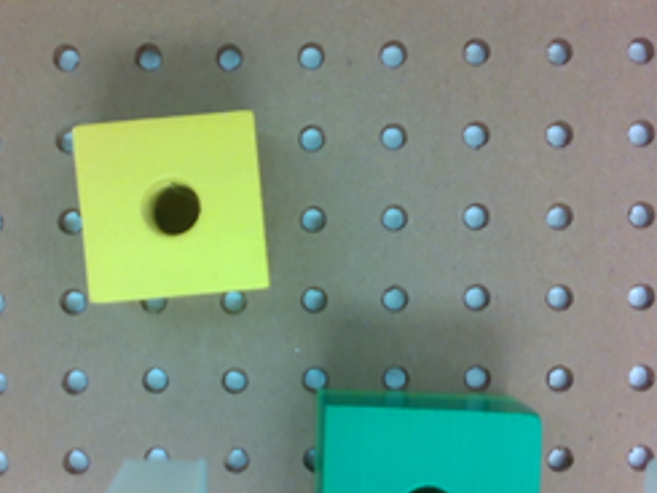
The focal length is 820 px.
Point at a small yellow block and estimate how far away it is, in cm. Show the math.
Position in the image: (167, 186)
Opposite edges: (83, 215), (261, 198)
Apparent size = sqrt((261 - 83)^2 + (215 - 198)^2) = 179 px
Actual size ≈ 4.9 cm
Distance from the camera = focal length * actual size / apparent size = 820 * 4.9 / 179 = 22.4 cm
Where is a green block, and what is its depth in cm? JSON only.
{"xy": [427, 478], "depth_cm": 22.8}
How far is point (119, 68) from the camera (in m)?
0.256
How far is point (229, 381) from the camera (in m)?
0.261
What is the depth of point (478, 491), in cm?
22.8
